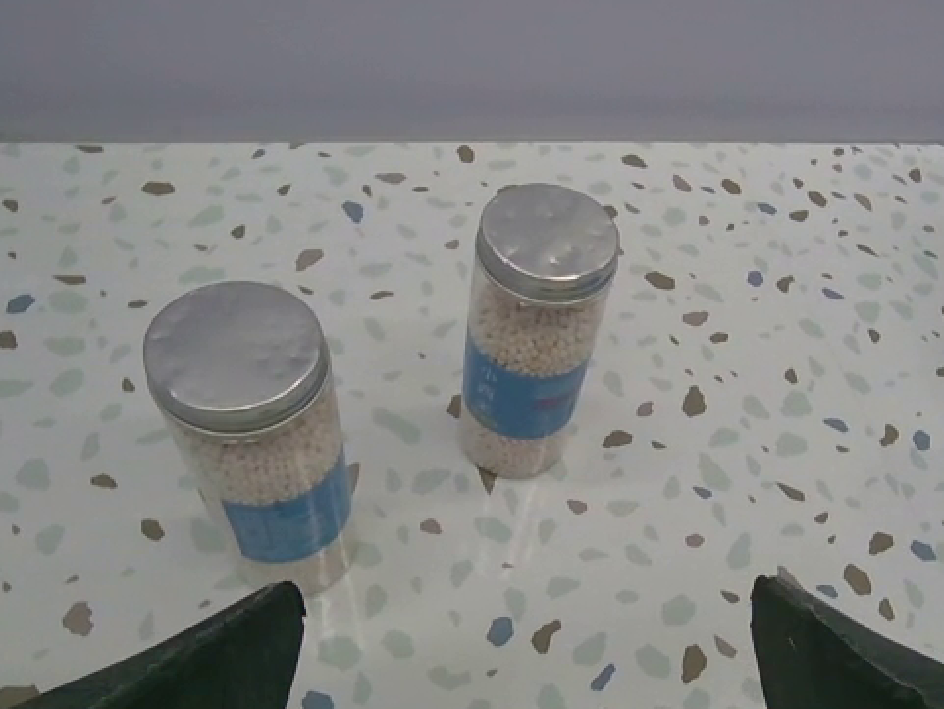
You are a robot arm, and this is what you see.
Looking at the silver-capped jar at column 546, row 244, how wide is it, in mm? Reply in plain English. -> Roughly 55 mm.
